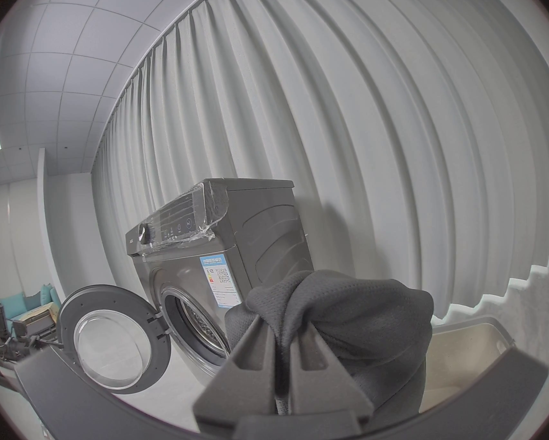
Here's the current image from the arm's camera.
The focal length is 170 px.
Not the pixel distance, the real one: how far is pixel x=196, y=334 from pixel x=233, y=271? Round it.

52 cm.

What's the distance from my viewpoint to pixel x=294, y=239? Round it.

52 cm.

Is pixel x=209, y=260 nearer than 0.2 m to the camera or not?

Nope.

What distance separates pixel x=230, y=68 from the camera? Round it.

78 cm.

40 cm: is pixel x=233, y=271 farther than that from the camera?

Nope.

